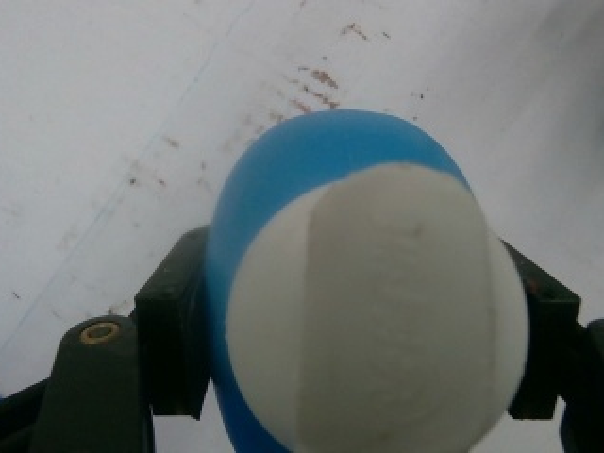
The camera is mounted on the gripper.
Does the gap between the lens and the spot at pixel (520, 144) exceed 50 cm?
No.
The spot at pixel (438, 123) or the spot at pixel (189, 385), farther from camera?
The spot at pixel (438, 123).
how far apart the spot at pixel (12, 418) and the spot at pixel (536, 404)
Approximately 9.0 cm.
Hey, which is nearer the camera, the spot at pixel (382, 108) or the spot at pixel (536, 404)?
The spot at pixel (536, 404).
How far off is the spot at pixel (408, 31) from whoever took this picture?
Approximately 23.2 cm.
how far is it the spot at pixel (520, 144) to the spot at pixel (438, 123)
Approximately 4.7 cm.
Taking depth into account, what's the distance between the spot at pixel (408, 31) and the spot at pixel (382, 108)?
Approximately 4.7 cm.
Is the spot at pixel (12, 418) nearer than 3 cm to the camera or not?
No.
